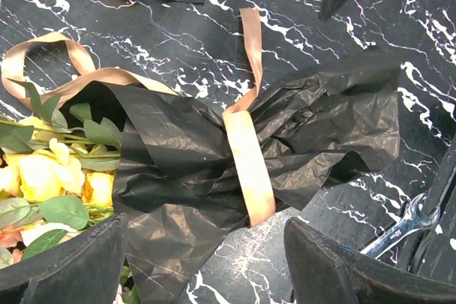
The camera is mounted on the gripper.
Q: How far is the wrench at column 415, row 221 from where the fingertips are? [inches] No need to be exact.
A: 15 inches
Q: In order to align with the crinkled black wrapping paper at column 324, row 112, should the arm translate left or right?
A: right
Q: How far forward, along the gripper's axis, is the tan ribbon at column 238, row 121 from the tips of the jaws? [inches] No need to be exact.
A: 6 inches
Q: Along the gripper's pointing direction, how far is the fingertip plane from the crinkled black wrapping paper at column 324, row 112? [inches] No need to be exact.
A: 8 inches
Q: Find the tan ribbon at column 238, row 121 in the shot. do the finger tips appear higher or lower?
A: lower
